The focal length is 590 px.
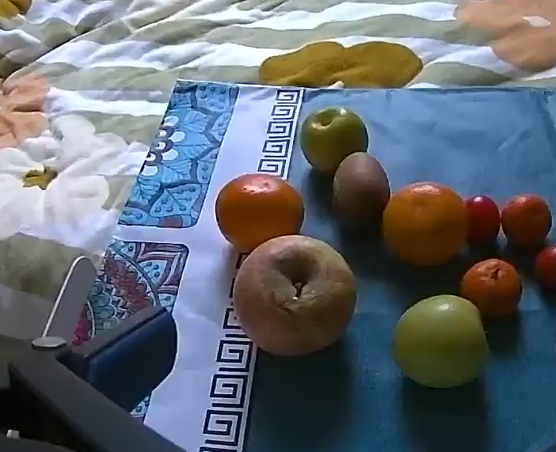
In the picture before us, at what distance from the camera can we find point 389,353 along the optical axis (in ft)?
1.184

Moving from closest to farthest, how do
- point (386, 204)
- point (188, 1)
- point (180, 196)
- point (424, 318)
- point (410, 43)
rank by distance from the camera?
point (424, 318) → point (386, 204) → point (180, 196) → point (410, 43) → point (188, 1)

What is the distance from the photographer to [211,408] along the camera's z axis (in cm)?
35.0

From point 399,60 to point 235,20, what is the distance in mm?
353

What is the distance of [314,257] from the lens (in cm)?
34.5

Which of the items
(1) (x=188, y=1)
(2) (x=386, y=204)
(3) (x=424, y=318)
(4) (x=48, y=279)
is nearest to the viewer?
(3) (x=424, y=318)

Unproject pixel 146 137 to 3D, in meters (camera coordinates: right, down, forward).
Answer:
(-0.200, -0.130, 0.870)

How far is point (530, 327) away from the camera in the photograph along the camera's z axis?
0.356 meters

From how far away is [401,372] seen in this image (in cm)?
33.0

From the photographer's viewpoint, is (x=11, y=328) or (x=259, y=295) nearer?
(x=259, y=295)

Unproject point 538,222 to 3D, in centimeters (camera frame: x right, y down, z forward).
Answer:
(18.0, 0.0, 38.2)

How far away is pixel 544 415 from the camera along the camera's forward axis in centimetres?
31.2

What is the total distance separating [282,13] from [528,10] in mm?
469

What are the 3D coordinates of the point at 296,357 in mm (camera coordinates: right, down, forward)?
(10, 83, 368)

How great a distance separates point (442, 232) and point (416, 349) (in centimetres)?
9.2

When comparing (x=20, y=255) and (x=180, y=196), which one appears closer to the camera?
(x=180, y=196)

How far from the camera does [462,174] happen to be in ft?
1.504

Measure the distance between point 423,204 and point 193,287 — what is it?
0.170 m

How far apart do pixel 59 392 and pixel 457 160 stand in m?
0.436

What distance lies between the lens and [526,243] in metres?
0.390

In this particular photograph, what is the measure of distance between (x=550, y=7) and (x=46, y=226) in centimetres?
94.2

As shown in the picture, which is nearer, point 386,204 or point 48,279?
point 386,204

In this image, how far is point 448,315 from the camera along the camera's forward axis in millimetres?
320
